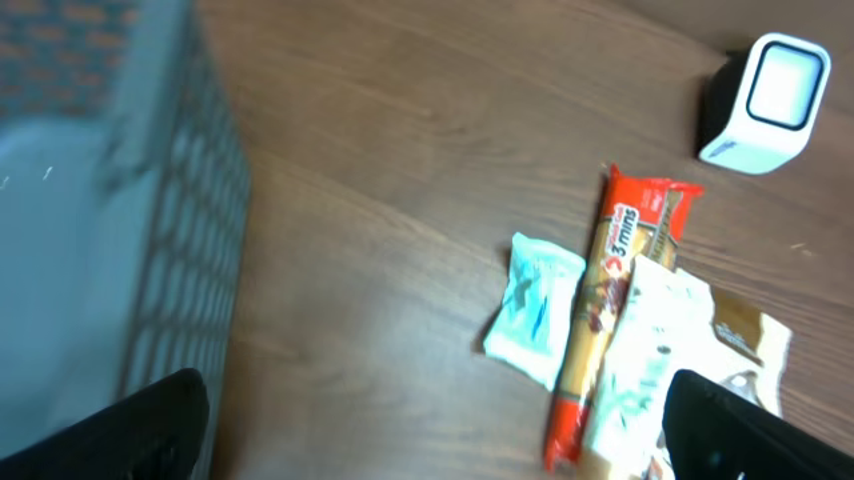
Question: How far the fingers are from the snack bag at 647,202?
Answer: roughly 410 mm

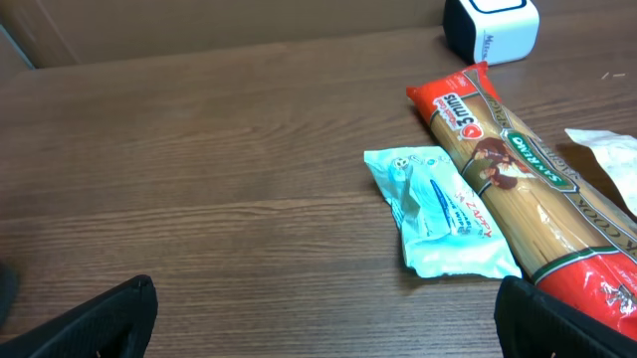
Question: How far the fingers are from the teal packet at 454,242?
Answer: roughly 171 mm

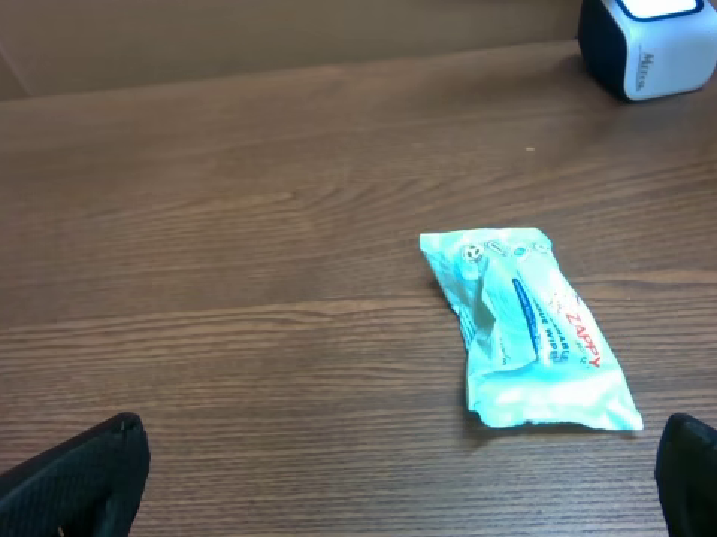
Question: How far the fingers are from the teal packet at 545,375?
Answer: roughly 159 mm

